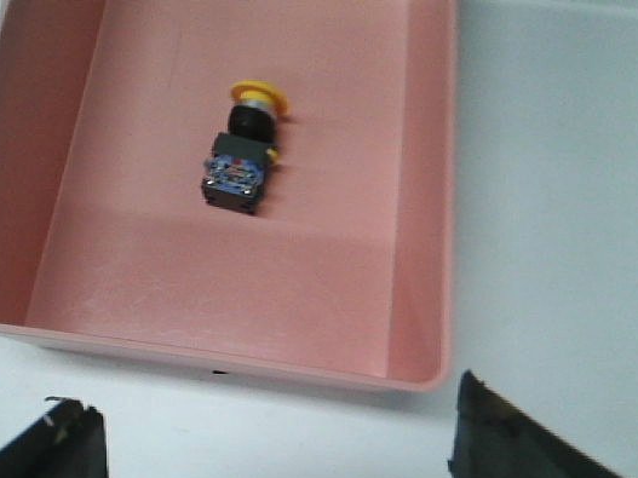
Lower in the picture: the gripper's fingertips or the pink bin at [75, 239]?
the gripper's fingertips
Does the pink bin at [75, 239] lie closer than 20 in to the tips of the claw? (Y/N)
Y
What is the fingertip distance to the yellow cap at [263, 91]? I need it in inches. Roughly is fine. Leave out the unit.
12
